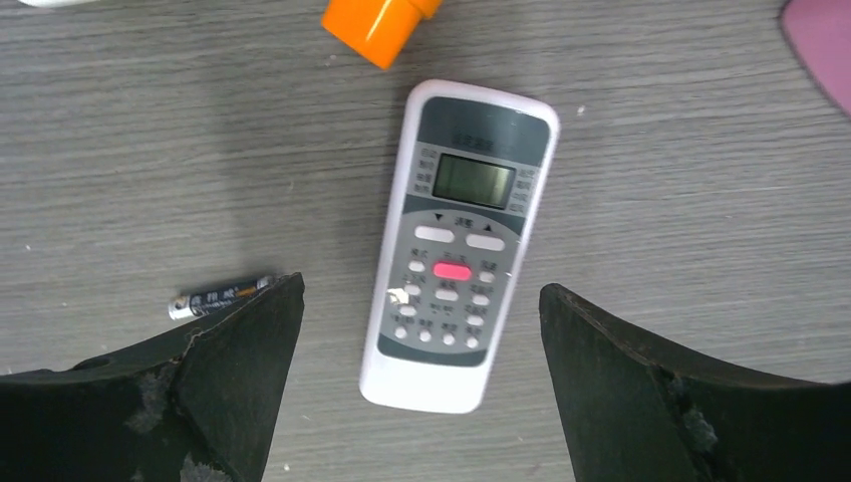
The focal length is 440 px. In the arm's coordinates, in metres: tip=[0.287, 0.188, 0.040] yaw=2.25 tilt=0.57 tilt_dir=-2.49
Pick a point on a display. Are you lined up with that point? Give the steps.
Display: at (474, 182)
Where the gripper would land: (419, 275)
Offset right in the image: about 0.019 m
Offset up in the image: about 0.035 m
Image right, in the arm's axes = (cos(yaw), sin(yaw)) = (cos(2.25), sin(2.25)) = (-0.628, 0.778)
Image up, in the arm's axes = (-sin(yaw), cos(yaw)) = (-0.778, -0.628)
Move = offset right * image right + offset up * image up = 0.019 * (-0.628, 0.778) + 0.035 * (-0.778, -0.628) = (-0.039, -0.007) m
Target = tip + move = (0.287, 0.188) + (-0.039, -0.007) = (0.248, 0.181) m
Distance to move = sqrt((-0.039)^2 + (-0.007)^2) = 0.040 m
Lined up (within 0.02 m)? 0.040 >= 0.02, so no
